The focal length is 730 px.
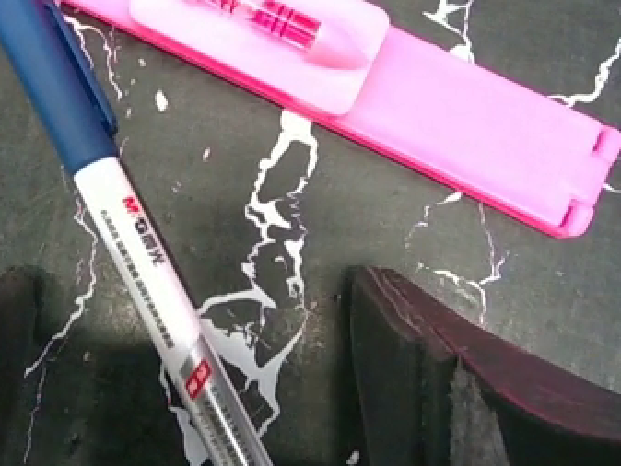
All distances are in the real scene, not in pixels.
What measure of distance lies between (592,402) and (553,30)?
107mm

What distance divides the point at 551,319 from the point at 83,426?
101 millimetres

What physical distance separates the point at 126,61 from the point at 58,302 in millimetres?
54

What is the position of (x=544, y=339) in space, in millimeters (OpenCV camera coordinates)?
(49, 22, 160)

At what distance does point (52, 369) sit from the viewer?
14.8cm

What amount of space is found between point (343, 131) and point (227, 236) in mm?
33

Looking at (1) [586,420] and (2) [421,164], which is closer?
(1) [586,420]

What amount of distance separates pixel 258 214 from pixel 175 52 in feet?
0.127

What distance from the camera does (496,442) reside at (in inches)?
3.02

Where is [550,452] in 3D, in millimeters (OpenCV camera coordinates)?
(20, 19, 65)

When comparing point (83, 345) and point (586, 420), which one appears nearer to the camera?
point (586, 420)

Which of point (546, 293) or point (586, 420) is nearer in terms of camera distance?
point (586, 420)

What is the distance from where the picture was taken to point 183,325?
0.142 meters

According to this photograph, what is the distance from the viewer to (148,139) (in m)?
0.153

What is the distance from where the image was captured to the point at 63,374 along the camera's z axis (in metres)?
0.149

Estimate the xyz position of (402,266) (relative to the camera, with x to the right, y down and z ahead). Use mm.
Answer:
(19, 7, 158)

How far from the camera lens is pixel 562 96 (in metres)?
0.164

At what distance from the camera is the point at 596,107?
0.540 feet

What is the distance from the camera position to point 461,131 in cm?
15.4

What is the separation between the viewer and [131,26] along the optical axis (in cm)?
14.6
